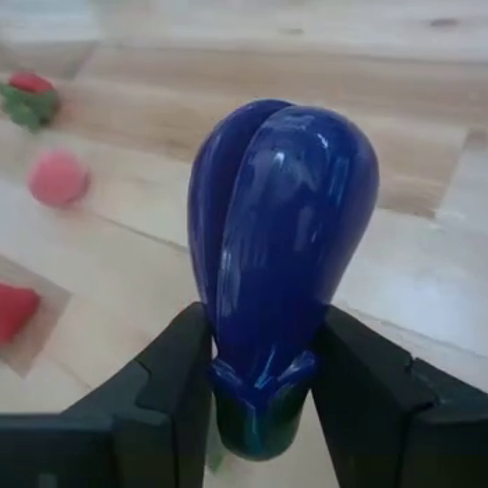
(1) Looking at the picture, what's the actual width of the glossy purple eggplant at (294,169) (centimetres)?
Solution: Approximately 2.9 centimetres
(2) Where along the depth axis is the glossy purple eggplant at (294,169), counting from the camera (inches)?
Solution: Approximately 3.2 inches
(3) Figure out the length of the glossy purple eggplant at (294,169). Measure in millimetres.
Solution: Approximately 57 millimetres
